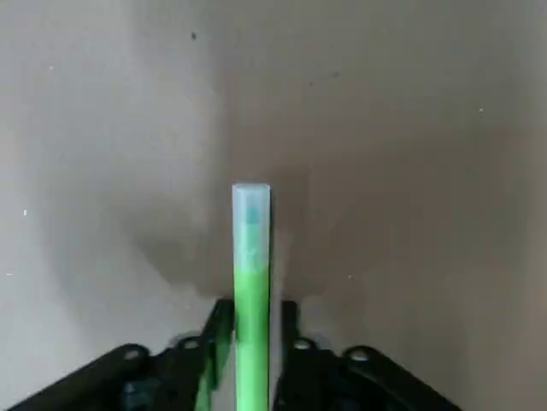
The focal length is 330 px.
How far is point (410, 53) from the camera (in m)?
0.124
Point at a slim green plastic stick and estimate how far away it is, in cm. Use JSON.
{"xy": [252, 334], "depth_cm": 13.8}
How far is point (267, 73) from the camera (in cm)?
12.3
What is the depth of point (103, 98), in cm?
12.2
